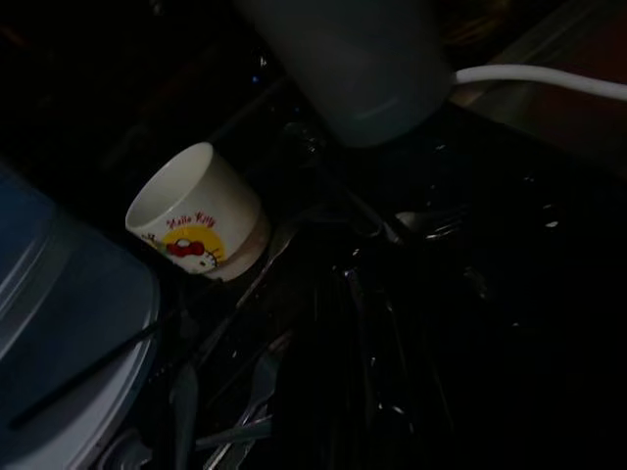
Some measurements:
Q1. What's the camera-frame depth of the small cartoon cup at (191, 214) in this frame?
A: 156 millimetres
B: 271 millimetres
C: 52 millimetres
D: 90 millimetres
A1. B: 271 millimetres

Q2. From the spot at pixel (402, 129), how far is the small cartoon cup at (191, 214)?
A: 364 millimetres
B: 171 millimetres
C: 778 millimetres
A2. B: 171 millimetres

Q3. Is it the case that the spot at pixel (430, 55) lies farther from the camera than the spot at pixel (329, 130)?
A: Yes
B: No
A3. B: No

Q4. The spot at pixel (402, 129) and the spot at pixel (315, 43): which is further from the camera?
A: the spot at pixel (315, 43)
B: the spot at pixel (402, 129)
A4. B: the spot at pixel (402, 129)

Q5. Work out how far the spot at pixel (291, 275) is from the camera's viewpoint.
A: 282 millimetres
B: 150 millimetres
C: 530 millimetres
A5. A: 282 millimetres

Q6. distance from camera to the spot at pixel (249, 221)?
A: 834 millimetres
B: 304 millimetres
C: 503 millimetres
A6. B: 304 millimetres

